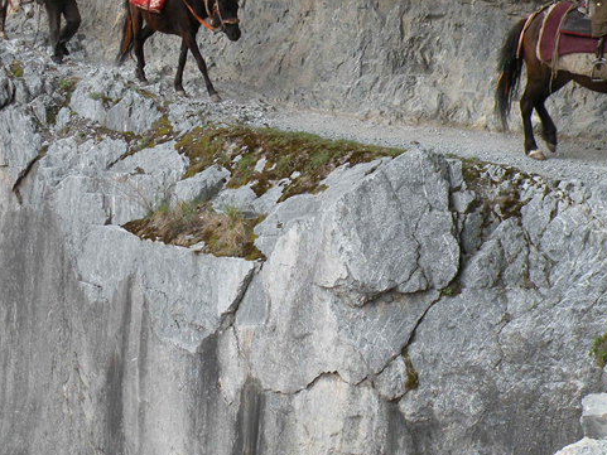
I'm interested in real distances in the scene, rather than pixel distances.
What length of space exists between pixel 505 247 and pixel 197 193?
226 cm

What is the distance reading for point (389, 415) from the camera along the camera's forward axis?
593 cm

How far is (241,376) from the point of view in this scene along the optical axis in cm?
648

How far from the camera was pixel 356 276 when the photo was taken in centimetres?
595

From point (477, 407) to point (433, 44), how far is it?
4688mm

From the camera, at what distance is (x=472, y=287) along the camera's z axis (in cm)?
590

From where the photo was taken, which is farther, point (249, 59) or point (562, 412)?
point (249, 59)

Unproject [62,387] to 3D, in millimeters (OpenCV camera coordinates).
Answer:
(-1764, 1170, 7736)

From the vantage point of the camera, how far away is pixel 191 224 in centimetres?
700

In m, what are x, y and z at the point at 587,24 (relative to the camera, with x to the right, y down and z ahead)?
(1.96, -1.40, 7.17)

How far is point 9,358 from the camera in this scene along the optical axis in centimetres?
832

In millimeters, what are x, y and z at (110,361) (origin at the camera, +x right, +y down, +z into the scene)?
(-1334, 921, 7294)

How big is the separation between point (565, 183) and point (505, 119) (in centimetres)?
178

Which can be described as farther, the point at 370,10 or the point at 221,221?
the point at 370,10

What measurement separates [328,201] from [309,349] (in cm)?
89

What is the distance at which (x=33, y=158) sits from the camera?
818 centimetres

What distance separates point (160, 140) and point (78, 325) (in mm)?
1536

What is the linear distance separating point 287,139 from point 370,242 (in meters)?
1.68

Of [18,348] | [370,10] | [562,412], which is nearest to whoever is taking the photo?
[562,412]

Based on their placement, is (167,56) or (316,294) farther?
(167,56)

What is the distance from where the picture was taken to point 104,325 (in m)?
7.33

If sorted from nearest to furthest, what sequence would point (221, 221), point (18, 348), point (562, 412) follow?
point (562, 412)
point (221, 221)
point (18, 348)

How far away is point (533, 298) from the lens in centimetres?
581
